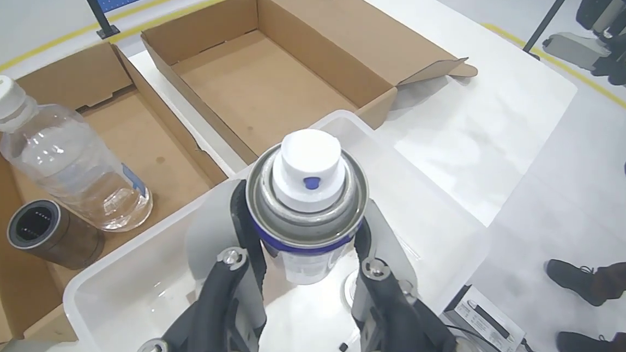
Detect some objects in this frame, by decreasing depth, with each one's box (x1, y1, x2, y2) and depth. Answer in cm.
metal cylinder: [7, 200, 105, 270]; 24.0 cm
metal cylinder: [245, 144, 369, 284]; 9.7 cm

